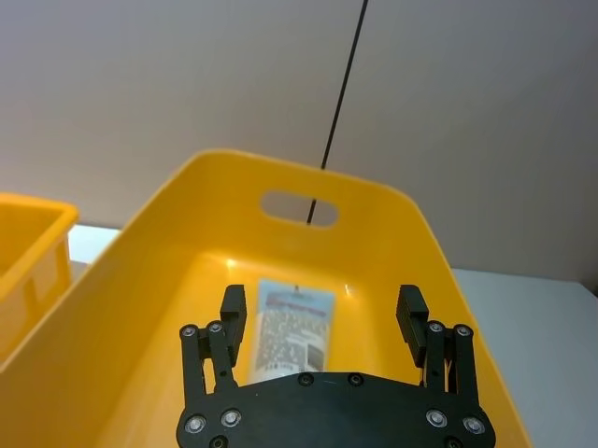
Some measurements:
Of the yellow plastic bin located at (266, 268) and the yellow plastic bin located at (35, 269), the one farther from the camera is the yellow plastic bin located at (266, 268).
